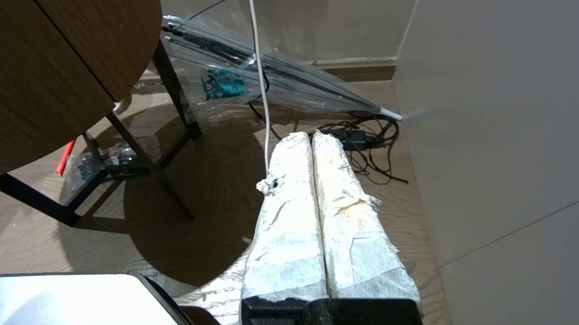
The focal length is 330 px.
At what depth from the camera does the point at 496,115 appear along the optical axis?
393 millimetres

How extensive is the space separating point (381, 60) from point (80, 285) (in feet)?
2.512

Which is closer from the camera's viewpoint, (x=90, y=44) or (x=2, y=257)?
(x=90, y=44)

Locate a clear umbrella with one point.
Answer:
[270,80]

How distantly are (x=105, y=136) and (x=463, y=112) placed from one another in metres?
0.813

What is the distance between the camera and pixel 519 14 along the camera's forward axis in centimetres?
33.7

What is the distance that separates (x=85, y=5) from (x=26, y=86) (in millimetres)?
87

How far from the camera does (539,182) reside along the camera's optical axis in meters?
0.330

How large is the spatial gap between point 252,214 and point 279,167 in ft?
2.287

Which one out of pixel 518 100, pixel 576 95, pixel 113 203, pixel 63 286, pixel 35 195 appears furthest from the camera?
pixel 113 203

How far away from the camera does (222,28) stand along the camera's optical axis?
0.720 metres

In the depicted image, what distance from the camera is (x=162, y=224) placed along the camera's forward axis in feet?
2.525

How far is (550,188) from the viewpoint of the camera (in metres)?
0.316

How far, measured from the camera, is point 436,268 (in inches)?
27.31

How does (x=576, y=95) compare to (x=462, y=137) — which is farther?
(x=462, y=137)

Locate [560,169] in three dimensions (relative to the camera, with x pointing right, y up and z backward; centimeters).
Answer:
(24.7, -0.6, -30.2)

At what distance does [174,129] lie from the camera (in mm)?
892

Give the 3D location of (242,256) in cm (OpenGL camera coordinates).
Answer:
(-10.8, -21.2, -73.6)
